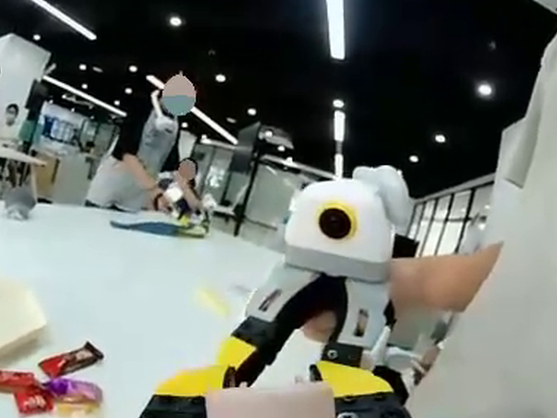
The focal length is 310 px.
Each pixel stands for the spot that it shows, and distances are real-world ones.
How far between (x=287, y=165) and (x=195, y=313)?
17.297ft

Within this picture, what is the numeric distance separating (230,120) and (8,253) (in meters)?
5.463

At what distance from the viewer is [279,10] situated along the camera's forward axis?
2634mm

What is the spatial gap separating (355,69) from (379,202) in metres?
3.568

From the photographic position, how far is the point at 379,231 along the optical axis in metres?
0.201

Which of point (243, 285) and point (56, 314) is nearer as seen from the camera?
point (56, 314)

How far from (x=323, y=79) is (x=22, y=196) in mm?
3702

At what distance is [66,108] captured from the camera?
468.7cm

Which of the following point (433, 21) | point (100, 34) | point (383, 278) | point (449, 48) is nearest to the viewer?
point (383, 278)

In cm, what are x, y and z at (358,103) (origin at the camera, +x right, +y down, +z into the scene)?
(112.4, -147.8, 405.0)

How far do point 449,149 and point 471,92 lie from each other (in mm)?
1670

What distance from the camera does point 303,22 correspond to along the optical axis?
2.723 m

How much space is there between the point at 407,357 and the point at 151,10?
407.5cm

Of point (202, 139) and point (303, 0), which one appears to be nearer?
point (303, 0)

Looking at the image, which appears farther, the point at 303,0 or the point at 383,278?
the point at 303,0

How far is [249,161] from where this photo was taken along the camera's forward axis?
228.6cm

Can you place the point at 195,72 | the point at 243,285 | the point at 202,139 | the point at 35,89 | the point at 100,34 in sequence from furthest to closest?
the point at 202,139 > the point at 195,72 > the point at 100,34 > the point at 35,89 > the point at 243,285

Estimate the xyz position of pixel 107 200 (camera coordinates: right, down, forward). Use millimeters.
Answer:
(-912, -50, 1480)

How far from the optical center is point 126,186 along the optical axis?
1514 mm

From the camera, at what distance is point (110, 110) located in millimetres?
5051

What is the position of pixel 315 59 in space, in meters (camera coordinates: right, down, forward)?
(0.444, -1.778, 3.363)

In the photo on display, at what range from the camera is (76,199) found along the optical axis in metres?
4.121

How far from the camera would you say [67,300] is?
454mm
